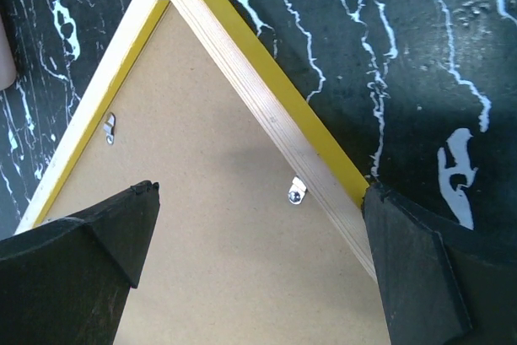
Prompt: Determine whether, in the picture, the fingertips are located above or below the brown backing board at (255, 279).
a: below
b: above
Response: b

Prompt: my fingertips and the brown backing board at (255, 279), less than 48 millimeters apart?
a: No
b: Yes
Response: a

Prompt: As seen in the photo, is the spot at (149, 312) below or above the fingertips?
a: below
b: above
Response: a

